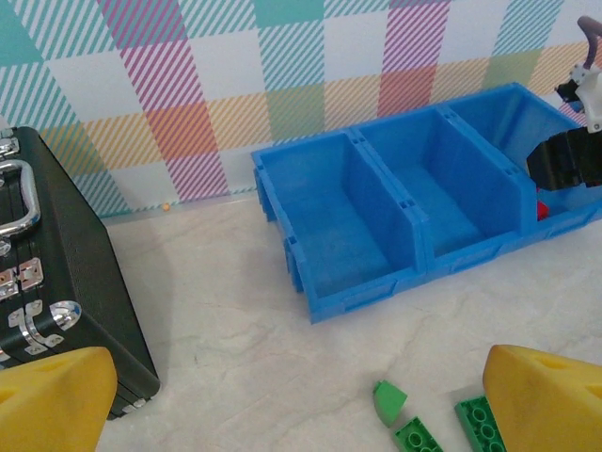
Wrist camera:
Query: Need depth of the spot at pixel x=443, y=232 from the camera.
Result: Approx. 55 cm.
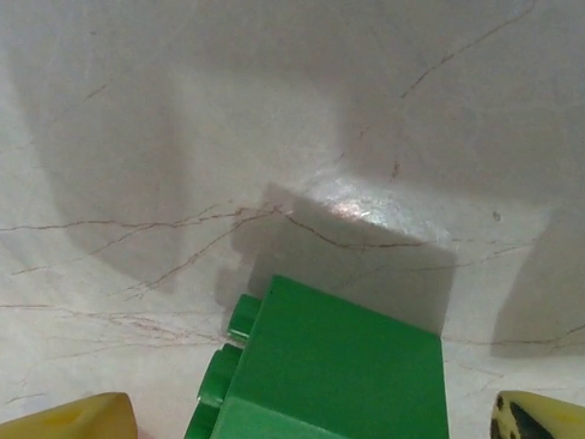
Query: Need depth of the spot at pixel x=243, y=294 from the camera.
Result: Approx. 10 cm.
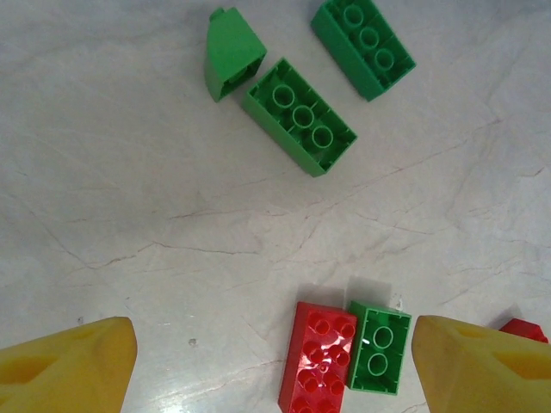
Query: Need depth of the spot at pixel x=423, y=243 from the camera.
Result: Approx. 23 cm.
